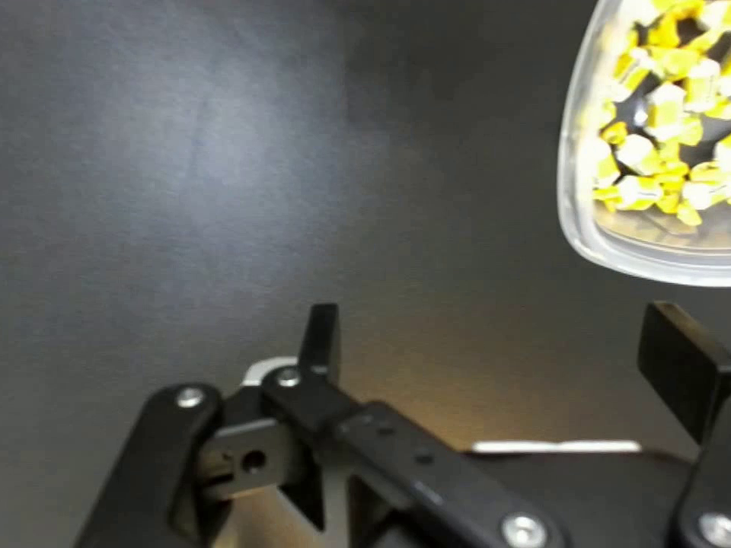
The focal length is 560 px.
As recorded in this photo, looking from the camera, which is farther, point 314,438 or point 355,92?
point 355,92

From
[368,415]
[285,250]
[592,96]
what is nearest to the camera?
[368,415]

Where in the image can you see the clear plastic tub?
(720, 269)

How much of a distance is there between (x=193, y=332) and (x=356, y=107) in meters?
0.16

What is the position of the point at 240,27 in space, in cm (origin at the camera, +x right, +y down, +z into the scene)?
(-5.8, -11.4, 26.2)

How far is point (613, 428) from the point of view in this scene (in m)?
0.38

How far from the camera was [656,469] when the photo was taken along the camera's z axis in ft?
0.29

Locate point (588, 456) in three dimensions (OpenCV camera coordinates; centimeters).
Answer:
(3.8, 3.1, 9.3)

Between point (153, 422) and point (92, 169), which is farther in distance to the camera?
point (92, 169)

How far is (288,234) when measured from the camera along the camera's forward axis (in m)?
0.31

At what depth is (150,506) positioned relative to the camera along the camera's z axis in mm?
83

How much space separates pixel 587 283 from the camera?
0.33 metres

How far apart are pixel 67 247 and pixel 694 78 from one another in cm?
33.1

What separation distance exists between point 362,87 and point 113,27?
0.12m

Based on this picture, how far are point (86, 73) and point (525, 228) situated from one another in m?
0.23

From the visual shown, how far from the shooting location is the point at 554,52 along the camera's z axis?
0.27 m

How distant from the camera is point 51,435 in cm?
35.5

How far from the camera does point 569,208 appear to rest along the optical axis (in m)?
0.26
